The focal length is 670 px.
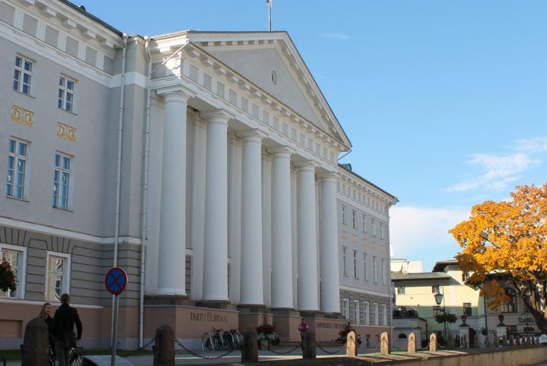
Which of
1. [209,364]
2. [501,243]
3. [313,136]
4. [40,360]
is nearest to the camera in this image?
[40,360]

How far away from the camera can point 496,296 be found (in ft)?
176

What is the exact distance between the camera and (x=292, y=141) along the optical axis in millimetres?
37736

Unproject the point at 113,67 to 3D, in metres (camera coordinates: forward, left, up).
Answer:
(28.78, 6.94, 4.97)

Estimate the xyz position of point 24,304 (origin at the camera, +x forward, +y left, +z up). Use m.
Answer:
(23.22, 8.75, -4.25)

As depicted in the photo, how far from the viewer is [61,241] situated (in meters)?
25.3

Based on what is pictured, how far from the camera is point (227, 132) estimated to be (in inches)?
1314

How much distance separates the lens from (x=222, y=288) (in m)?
30.0

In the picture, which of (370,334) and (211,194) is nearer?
(211,194)

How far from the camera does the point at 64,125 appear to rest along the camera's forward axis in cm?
2618

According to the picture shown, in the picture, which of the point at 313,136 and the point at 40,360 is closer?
the point at 40,360

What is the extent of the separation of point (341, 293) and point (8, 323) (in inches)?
1218

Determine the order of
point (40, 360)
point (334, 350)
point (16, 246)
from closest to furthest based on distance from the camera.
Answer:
point (40, 360)
point (16, 246)
point (334, 350)

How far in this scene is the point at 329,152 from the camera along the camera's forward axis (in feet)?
141

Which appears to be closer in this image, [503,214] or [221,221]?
[221,221]

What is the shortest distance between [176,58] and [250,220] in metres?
9.00

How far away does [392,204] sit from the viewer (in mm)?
63286

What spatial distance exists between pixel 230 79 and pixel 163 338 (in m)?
21.6

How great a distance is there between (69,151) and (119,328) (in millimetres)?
7247

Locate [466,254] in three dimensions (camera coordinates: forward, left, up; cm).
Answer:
(5442, -1557, -579)

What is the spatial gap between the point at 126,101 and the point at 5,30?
5956mm

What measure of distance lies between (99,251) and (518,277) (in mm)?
36760

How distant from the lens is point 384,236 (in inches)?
2397
